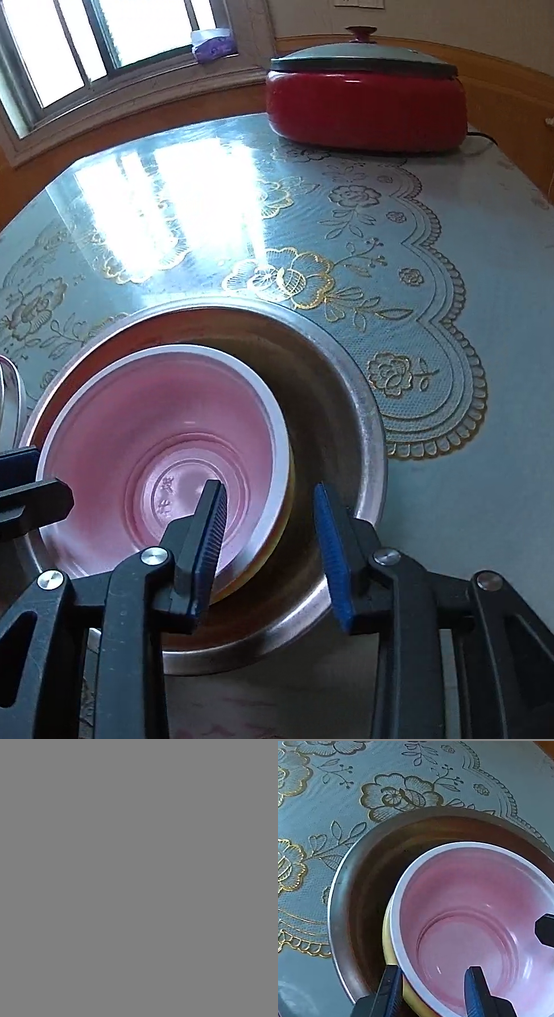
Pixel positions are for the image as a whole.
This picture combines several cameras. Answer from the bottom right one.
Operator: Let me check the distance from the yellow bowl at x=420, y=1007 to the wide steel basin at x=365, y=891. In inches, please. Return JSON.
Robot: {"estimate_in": 2.7}
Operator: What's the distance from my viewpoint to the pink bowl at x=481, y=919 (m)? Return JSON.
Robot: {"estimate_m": 0.192}
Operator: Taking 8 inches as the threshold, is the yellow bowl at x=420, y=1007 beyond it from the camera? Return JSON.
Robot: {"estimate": false}
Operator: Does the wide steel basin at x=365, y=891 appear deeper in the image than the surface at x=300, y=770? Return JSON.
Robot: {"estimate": false}
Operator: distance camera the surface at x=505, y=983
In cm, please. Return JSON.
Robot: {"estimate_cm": 16.9}
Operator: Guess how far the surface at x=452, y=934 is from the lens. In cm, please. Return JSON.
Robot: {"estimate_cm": 18.5}
